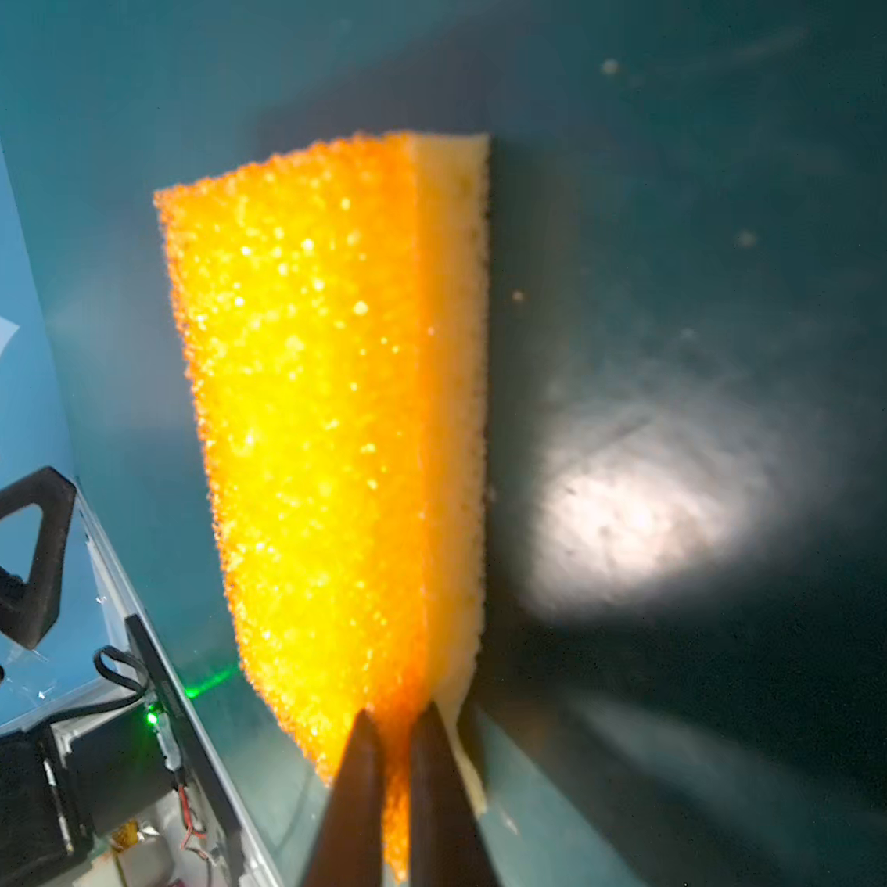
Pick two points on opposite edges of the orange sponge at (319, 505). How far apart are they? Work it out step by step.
Physical size: about 11.0 cm
Edge pixels: (318, 771), (322, 143)
Size in pixels = sqrt((322 - 318)^2 + (771 - 143)^2) = 628 px
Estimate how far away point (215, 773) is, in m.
0.330
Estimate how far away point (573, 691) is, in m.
0.080
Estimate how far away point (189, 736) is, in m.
0.347
